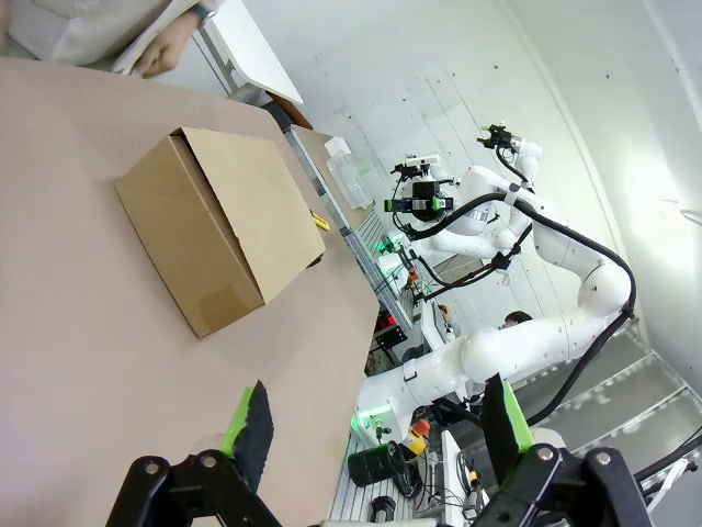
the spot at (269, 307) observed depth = 21 in
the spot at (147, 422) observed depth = 10 in
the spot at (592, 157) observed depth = 115 in
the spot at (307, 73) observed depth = 123 in
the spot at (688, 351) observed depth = 96 in
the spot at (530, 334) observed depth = 32 in
